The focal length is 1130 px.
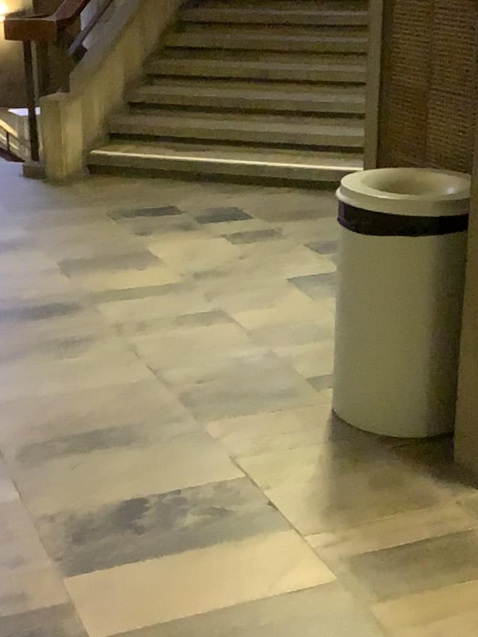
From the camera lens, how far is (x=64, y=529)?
112 inches

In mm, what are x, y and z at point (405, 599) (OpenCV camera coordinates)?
(377, 634, 2576)

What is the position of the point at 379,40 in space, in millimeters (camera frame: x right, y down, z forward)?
(469, -934, 3752)

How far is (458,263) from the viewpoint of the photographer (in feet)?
10.3

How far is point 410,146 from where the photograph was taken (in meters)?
3.77

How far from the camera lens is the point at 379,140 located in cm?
385

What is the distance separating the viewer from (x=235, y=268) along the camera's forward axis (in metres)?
4.92

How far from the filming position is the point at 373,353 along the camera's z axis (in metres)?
3.29

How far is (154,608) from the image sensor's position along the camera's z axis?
253cm

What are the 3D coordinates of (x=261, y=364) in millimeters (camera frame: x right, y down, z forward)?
(79, 159, 3917)

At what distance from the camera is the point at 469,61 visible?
3.52 metres

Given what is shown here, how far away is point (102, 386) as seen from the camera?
12.2 feet
